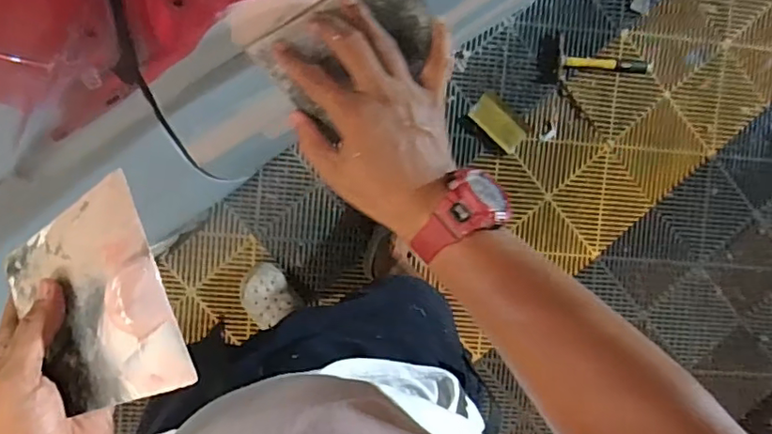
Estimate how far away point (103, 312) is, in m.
0.36
